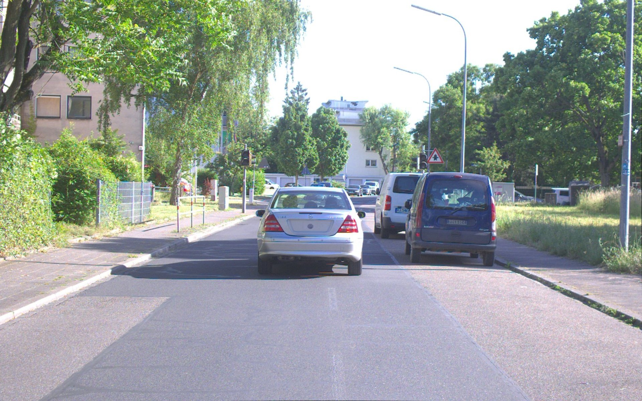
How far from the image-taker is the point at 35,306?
1323 cm

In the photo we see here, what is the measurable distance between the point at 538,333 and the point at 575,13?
193 feet

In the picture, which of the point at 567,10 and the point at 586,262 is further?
the point at 567,10

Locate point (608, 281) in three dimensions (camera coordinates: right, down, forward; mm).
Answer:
(4631, 1350, 18345)

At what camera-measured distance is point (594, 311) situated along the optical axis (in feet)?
47.2

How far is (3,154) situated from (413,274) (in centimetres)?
706

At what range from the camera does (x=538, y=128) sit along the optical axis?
67257 mm

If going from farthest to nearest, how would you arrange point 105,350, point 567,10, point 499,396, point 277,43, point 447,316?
point 567,10, point 277,43, point 447,316, point 105,350, point 499,396

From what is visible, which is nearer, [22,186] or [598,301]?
[598,301]

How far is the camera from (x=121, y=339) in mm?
10881

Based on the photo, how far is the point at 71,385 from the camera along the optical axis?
27.8ft

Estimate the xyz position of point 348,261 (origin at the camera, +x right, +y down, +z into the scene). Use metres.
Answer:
(0.47, 1.01, 17.93)

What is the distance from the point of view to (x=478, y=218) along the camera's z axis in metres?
21.5

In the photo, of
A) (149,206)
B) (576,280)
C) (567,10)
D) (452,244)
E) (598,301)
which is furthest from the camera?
(567,10)

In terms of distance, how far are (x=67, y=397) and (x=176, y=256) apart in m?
14.5

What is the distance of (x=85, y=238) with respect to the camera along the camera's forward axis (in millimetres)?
25591

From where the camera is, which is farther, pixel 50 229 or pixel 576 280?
pixel 50 229

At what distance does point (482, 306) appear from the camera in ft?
47.6

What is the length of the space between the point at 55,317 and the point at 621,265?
36.3 feet

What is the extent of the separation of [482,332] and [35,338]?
4.50m

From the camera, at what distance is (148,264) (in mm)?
20735

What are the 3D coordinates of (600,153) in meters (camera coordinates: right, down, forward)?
(15.96, -2.39, 64.99)

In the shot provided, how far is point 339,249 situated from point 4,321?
20.9 ft
